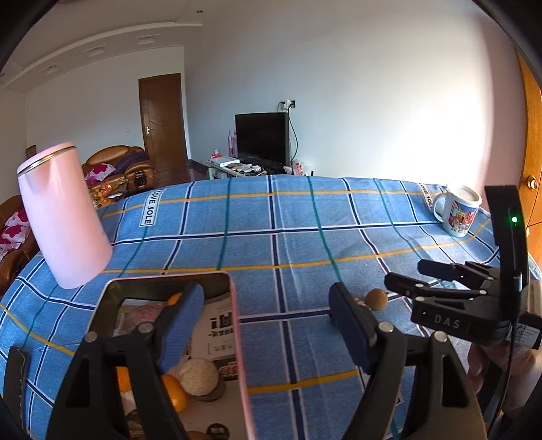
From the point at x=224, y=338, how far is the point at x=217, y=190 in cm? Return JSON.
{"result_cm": 27.2}

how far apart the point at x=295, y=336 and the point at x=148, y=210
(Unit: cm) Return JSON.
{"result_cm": 34.2}

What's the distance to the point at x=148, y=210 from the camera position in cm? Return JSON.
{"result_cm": 35.5}

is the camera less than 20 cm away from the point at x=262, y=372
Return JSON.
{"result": true}

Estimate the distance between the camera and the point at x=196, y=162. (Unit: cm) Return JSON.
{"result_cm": 388.6}

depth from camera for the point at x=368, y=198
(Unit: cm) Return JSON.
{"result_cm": 37.5}

